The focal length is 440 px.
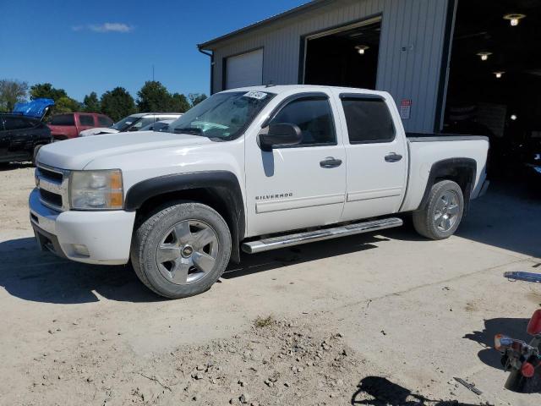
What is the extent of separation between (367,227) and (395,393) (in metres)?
2.63

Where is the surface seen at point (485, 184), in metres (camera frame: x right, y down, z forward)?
(3.28, -0.28, 6.74)

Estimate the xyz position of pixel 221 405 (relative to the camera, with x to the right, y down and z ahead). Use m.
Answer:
(-0.28, 1.16, 2.53)

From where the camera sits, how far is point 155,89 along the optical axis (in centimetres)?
7688

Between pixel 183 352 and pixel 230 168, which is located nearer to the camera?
pixel 183 352

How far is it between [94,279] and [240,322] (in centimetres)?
172

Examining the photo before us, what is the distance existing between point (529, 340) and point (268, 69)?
12.5 meters

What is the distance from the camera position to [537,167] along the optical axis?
10.2m

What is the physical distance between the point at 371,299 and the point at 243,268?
1455mm

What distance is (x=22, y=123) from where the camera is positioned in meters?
12.9

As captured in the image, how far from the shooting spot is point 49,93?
79.1m

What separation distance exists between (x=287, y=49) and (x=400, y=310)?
1118 cm

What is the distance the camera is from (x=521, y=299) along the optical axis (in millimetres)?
4254

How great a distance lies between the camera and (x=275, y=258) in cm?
523

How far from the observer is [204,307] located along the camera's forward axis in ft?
12.5

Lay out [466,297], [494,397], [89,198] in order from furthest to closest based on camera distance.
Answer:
1. [466,297]
2. [89,198]
3. [494,397]

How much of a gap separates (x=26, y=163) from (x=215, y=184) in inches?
508

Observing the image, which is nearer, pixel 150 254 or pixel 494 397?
pixel 494 397

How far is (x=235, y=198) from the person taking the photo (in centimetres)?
403

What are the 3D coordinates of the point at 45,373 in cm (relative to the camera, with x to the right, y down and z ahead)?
(-143, 108, 281)

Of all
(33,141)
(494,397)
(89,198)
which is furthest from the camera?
(33,141)

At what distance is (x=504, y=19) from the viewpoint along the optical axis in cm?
1182

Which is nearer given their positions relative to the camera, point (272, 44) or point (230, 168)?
point (230, 168)
